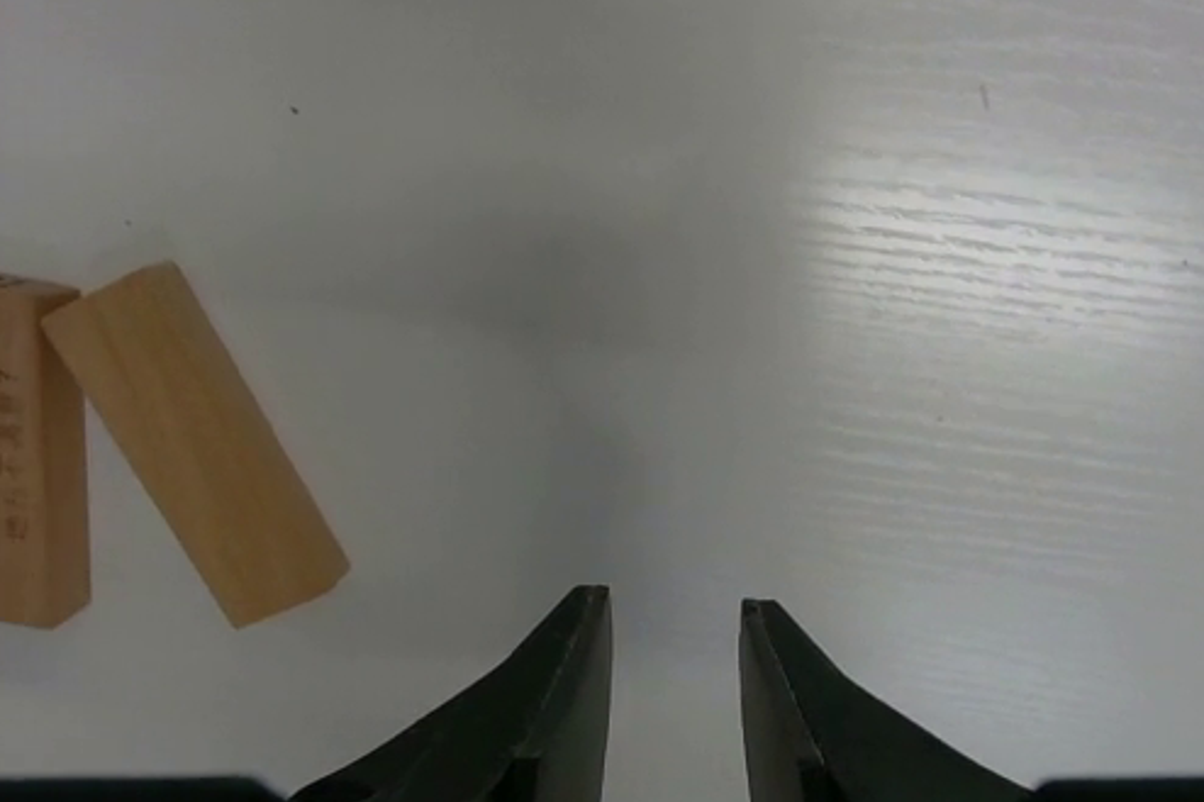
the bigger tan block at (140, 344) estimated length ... 74 mm
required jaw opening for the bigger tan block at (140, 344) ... 28 mm
